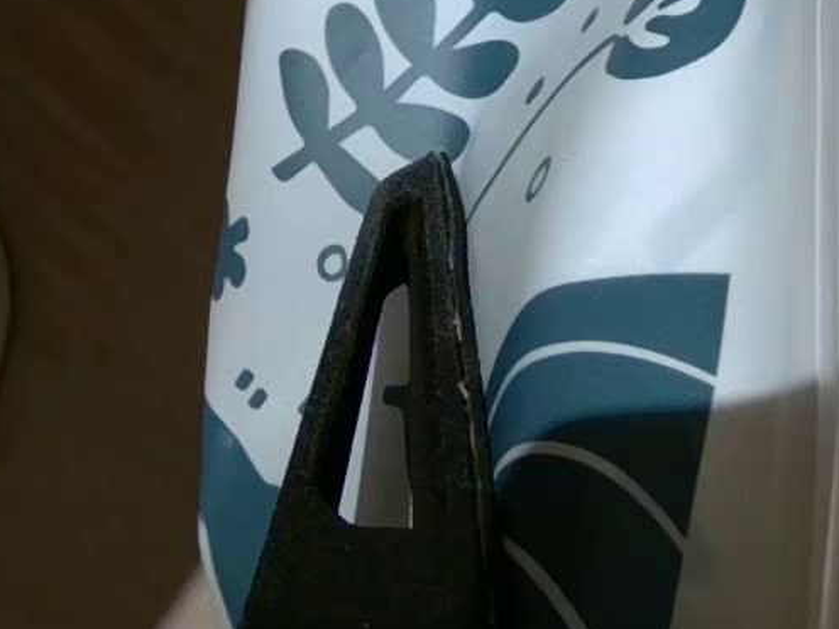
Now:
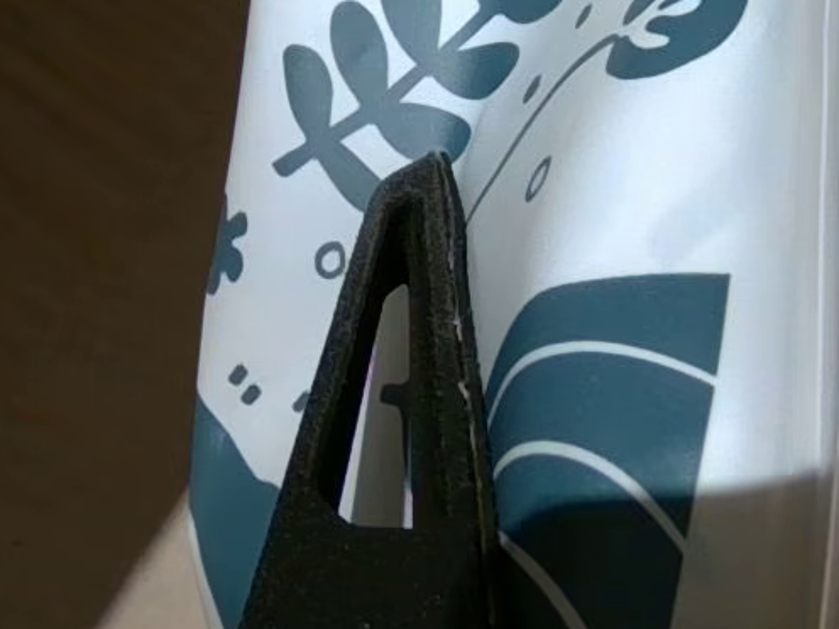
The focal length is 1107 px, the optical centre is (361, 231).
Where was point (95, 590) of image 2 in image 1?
[189, 540]
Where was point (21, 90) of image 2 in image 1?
[101, 9]
